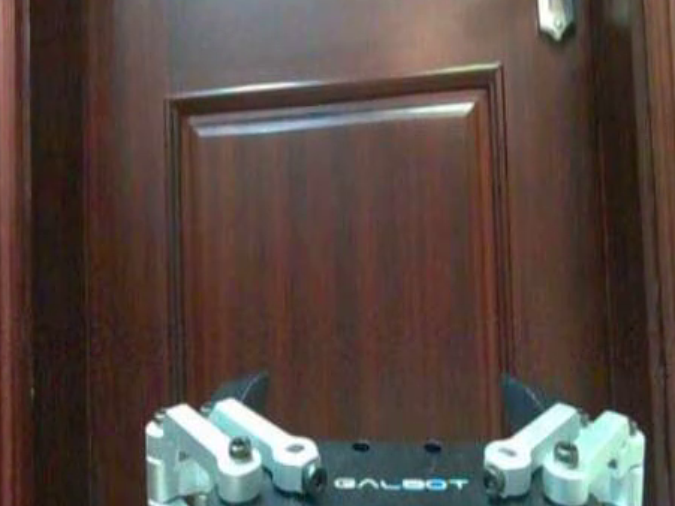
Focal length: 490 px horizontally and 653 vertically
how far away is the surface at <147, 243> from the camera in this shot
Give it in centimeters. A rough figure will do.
67
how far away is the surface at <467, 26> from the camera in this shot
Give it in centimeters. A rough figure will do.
62
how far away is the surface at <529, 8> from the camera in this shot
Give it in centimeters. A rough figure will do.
60
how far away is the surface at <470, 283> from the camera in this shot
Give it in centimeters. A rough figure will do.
61
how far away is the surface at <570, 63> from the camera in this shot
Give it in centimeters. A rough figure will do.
60
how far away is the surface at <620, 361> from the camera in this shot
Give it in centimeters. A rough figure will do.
55
